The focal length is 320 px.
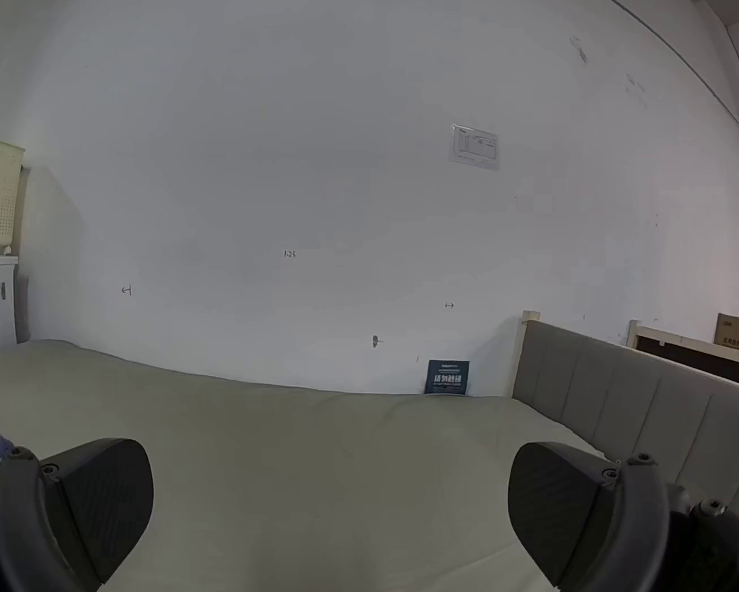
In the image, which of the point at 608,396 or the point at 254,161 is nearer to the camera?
the point at 608,396

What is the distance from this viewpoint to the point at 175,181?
0.987 m

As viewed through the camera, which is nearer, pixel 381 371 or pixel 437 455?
pixel 437 455

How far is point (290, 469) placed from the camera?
1.978 feet

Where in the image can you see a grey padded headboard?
(643, 409)

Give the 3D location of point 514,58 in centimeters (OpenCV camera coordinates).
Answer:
(72.2, -110.4, 115.6)

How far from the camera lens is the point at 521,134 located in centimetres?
119.3

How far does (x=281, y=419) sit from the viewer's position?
82.5 centimetres

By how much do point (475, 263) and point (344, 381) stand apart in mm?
669

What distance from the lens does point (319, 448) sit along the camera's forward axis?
710 mm

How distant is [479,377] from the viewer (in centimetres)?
125.9

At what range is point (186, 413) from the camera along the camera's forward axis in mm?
733

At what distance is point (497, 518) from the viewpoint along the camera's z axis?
1.623 feet

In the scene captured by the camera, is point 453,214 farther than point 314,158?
Yes

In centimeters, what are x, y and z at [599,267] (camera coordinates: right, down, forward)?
(113.2, -12.6, 133.0)

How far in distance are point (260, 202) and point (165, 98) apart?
2.039ft

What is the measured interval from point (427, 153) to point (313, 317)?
0.746 meters

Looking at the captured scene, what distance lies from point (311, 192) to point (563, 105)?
4.287ft
